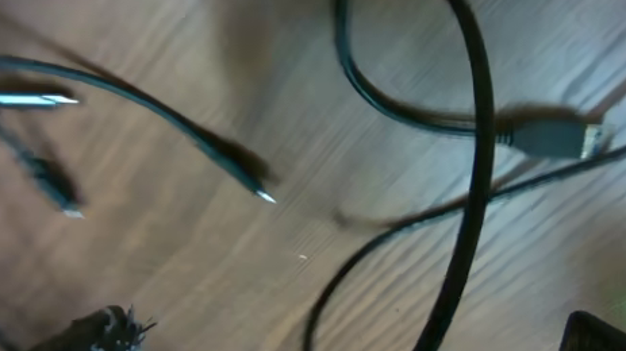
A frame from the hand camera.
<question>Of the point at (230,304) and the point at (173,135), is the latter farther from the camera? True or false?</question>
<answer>False.</answer>
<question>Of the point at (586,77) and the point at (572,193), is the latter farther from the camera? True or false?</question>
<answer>True.</answer>
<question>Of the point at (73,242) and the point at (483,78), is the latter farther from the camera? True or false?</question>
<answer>False.</answer>
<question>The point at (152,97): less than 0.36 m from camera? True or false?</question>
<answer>True.</answer>
